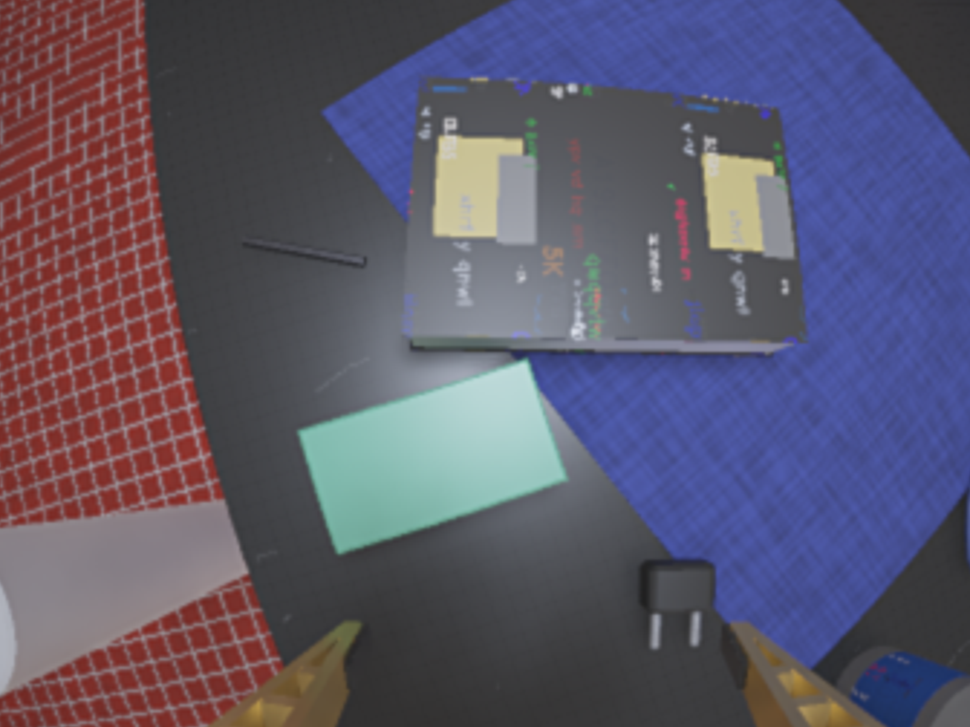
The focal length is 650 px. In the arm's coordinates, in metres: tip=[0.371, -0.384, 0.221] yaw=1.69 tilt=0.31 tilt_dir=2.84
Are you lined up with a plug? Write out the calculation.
Plug: at (676, 592)
Going straight down, the gripper lands at: (502, 551)
Gap right in the picture ≈ 0.073 m
Gap up in the picture ≈ -0.018 m
Picture right, in the arm's axes = (cos(yaw), sin(yaw)) = (cos(1.69), sin(1.69)) = (-0.119, 0.993)
Picture up, in the arm's axes = (-sin(yaw), cos(yaw)) = (-0.993, -0.119)
Move = gap right * picture right + gap up * picture up = 0.073 * (-0.119, 0.993) + (-0.018) * (-0.993, -0.119) = (0.009, 0.075) m
New position = tip + move = (0.371, -0.384) + (0.009, 0.075) = (0.380, -0.309) m
Distance to move = sqrt(0.009^2 + 0.075^2) = 0.076 m
Lined up (within 0.02 m)? 0.076 >= 0.02, so no
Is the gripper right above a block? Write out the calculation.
Block: at (431, 457)
Going straight down, the gripper lands at: (502, 551)
Gap right in the picture ≈ -0.029 m
Gap up in the picture ≈ 0.041 m
Picture right, in the arm's axes = (cos(yaw), sin(yaw)) = (cos(1.69), sin(1.69)) = (-0.119, 0.993)
Picture up, in the arm's axes = (-sin(yaw), cos(yaw)) = (-0.993, -0.119)
Move = gap right * picture right + gap up * picture up = -0.029 * (-0.119, 0.993) + 0.041 * (-0.993, -0.119) = (-0.037, -0.034) m
New position = tip + move = (0.371, -0.384) + (-0.037, -0.034) = (0.334, -0.418) m
Distance to move = sqrt((-0.037)^2 + (-0.034)^2) = 0.050 m
Lined up (within 0.02 m)? 0.050 >= 0.02, so no
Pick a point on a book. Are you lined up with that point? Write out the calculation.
Book: at (599, 223)
Going straight down, the gripper lands at: (502, 551)
Gap right in the picture ≈ 0.038 m
Gap up in the picture ≈ 0.138 m
Picture right, in the arm's axes = (cos(yaw), sin(yaw)) = (cos(1.69), sin(1.69)) = (-0.119, 0.993)
Picture up, in the arm's axes = (-sin(yaw), cos(yaw)) = (-0.993, -0.119)
Move = gap right * picture right + gap up * picture up = 0.038 * (-0.119, 0.993) + 0.138 * (-0.993, -0.119) = (-0.142, 0.021) m
New position = tip + move = (0.371, -0.384) + (-0.142, 0.021) = (0.229, -0.363) m
Distance to move = sqrt((-0.142)^2 + 0.021^2) = 0.144 m
Lined up (within 0.02 m)? 0.144 >= 0.02, so no
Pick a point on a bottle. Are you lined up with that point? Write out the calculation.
Bottle: at (945, 716)
Going straight down, the gripper lands at: (502, 551)
Gap right in the picture ≈ 0.179 m
Gap up in the picture ≈ -0.077 m
Picture right, in the arm's axes = (cos(yaw), sin(yaw)) = (cos(1.69), sin(1.69)) = (-0.119, 0.993)
Picture up, in the arm's axes = (-sin(yaw), cos(yaw)) = (-0.993, -0.119)
Move = gap right * picture right + gap up * picture up = 0.179 * (-0.119, 0.993) + (-0.077) * (-0.993, -0.119) = (0.055, 0.187) m
New position = tip + move = (0.371, -0.384) + (0.055, 0.187) = (0.426, -0.197) m
Distance to move = sqrt(0.055^2 + 0.187^2) = 0.195 m
Lined up (within 0.02 m)? 0.195 >= 0.02, so no
